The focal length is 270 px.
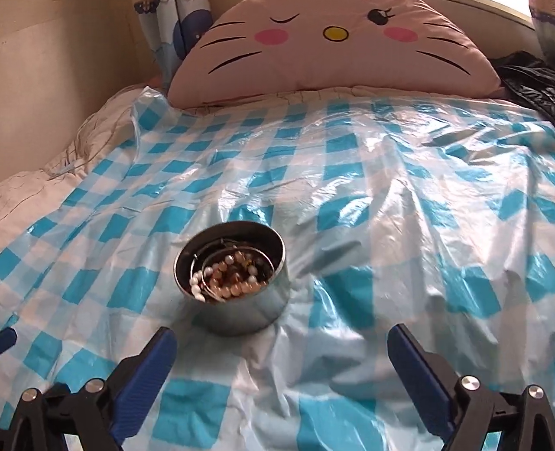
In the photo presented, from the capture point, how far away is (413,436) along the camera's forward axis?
4.40 inches

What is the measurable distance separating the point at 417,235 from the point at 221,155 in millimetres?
413

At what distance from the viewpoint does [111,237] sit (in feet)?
1.127

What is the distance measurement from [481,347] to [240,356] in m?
0.183

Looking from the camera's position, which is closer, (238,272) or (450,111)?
(238,272)

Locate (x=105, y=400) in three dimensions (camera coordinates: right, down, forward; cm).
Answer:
(-5.5, 5.2, 5.6)

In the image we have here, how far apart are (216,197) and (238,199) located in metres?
0.030

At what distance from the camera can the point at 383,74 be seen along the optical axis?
64.3 cm

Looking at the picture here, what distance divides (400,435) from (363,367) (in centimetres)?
5.7

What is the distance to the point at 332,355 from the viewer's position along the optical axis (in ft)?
0.564

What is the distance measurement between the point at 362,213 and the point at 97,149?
0.700m

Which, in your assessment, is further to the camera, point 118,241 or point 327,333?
point 118,241

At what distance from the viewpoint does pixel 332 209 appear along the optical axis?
0.286 metres

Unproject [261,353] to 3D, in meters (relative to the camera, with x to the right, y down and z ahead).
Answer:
(-0.013, 0.098, 0.188)

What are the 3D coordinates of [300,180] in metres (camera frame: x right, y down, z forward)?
(0.032, -0.061, 0.360)

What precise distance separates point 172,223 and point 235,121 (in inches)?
18.62

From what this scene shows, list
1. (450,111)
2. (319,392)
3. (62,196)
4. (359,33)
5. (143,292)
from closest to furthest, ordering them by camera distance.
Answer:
(319,392) → (143,292) → (62,196) → (450,111) → (359,33)

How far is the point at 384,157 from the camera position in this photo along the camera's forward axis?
1.171 ft

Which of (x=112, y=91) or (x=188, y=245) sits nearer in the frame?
(x=188, y=245)

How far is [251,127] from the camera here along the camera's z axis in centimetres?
64.1

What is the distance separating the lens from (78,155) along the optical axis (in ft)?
2.101

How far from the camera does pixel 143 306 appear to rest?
235mm

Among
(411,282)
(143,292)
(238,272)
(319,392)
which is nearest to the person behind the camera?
(319,392)
